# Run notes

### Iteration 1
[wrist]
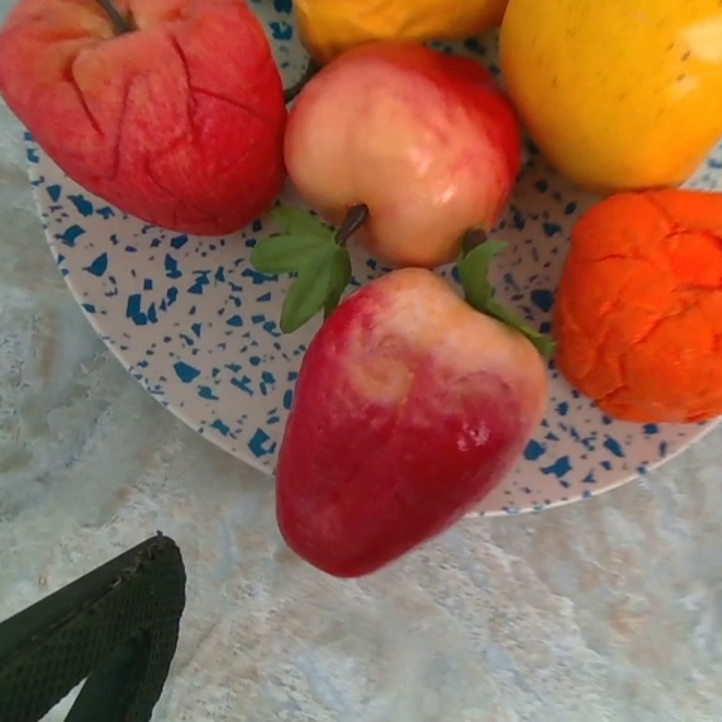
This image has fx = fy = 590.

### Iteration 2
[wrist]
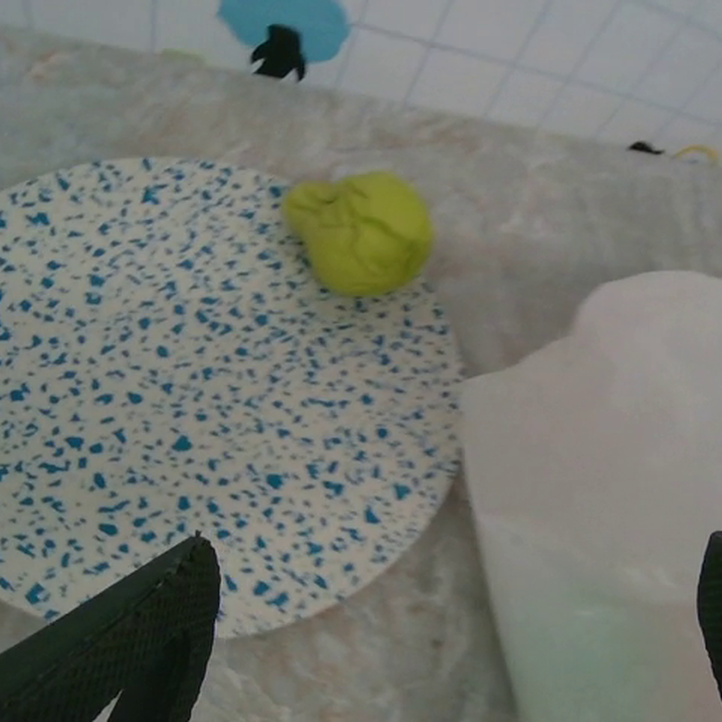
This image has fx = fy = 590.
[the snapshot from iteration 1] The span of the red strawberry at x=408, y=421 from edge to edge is 5.1 centimetres.
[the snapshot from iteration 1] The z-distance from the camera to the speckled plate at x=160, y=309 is 16.5 centimetres.
